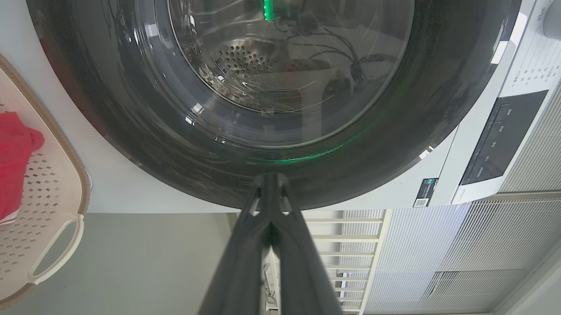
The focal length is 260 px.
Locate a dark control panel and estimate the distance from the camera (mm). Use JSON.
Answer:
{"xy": [502, 144], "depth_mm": 414}

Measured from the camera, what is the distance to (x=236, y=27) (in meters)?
0.333

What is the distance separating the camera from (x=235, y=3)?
1.051 feet

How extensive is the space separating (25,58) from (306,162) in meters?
0.398

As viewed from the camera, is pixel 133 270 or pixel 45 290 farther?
pixel 133 270

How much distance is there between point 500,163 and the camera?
435 millimetres

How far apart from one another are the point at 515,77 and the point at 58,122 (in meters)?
0.647

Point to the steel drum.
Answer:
(243,60)

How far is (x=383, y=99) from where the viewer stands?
1.098 feet

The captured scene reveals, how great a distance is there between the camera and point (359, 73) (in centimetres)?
33.8

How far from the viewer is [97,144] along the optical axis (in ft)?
1.241

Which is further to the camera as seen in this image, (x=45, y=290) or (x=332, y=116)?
(x=45, y=290)

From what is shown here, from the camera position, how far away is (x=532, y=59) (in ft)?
1.114

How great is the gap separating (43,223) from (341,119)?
49.3 cm

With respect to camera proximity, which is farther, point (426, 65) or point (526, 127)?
point (526, 127)

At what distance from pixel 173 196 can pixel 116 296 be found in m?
0.553

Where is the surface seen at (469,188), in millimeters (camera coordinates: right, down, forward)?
(331, 54, 457)

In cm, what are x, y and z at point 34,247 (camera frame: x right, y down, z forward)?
(-37.3, 13.7, 36.5)

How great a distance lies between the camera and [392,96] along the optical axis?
0.324m
